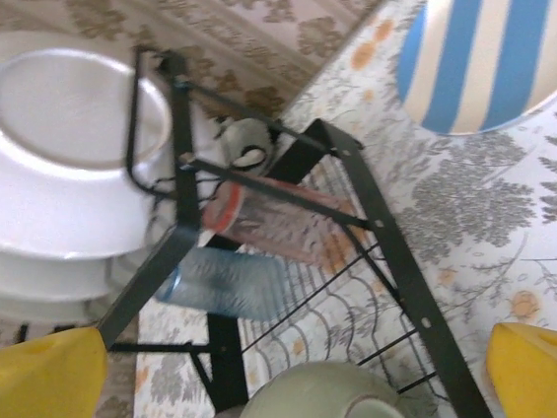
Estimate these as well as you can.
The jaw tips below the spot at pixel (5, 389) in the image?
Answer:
no
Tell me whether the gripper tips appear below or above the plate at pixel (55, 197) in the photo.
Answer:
below
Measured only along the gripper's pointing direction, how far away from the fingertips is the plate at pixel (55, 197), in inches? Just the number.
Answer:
5.0
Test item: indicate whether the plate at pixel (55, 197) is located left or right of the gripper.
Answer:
left
